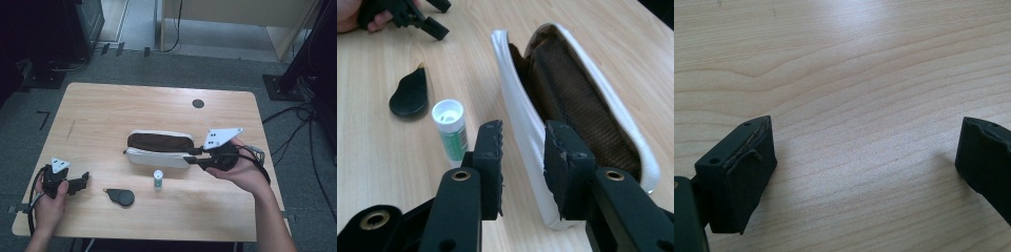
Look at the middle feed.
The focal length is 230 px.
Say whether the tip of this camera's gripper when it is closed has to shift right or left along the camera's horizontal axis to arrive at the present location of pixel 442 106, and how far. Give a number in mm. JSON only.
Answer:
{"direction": "left", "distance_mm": 61}

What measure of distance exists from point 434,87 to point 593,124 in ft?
0.729

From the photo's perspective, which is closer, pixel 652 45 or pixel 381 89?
pixel 381 89

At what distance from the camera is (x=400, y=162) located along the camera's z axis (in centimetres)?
26.2

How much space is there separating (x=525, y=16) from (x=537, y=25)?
3.5 centimetres

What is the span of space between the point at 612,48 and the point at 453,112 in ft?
1.084

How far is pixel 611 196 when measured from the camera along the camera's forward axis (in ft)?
0.201

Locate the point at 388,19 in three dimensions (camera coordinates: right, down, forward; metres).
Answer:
(-0.194, -0.179, 0.378)

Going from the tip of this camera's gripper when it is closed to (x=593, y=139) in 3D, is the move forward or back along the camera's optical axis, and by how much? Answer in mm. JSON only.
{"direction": "forward", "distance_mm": 95}

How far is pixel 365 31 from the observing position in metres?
0.390

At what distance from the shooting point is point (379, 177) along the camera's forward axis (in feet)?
0.825

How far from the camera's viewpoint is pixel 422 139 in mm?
278

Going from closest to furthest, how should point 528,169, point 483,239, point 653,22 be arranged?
point 483,239 → point 528,169 → point 653,22

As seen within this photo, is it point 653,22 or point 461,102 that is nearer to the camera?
point 461,102

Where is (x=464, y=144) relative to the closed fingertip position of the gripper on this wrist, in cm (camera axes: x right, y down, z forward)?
(-4.8, 0.9, 10.8)

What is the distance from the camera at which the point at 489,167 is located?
76 millimetres

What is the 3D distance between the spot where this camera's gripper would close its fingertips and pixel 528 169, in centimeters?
13.8

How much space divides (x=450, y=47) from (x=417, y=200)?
24.8 centimetres

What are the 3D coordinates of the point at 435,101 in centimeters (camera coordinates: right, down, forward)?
(-9.6, -3.4, 31.2)

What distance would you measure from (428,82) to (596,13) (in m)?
0.358

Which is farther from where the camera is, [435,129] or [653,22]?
[653,22]

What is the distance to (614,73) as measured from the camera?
1.187 feet

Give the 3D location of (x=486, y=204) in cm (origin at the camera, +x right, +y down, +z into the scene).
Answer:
(-0.6, 2.7, 7.9)

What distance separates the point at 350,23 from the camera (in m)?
0.371

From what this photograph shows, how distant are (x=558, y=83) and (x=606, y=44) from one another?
22.1 centimetres

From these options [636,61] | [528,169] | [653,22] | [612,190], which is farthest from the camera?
[653,22]

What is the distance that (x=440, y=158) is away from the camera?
26.6 cm
